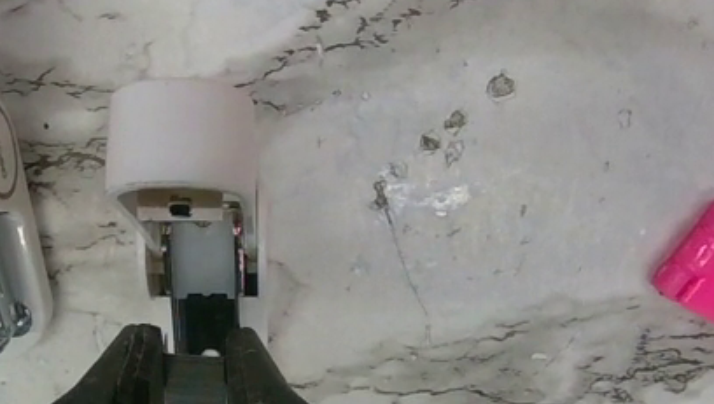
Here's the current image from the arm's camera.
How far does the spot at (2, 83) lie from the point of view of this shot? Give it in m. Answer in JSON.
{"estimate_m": 0.161}
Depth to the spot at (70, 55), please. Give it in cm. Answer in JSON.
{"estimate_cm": 16.2}
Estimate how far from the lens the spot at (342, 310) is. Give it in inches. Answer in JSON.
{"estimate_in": 7.4}
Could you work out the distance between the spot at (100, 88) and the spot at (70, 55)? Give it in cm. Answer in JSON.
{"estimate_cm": 1.0}
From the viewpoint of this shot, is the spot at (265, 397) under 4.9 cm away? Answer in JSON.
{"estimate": false}
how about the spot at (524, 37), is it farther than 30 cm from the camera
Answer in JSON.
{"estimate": false}
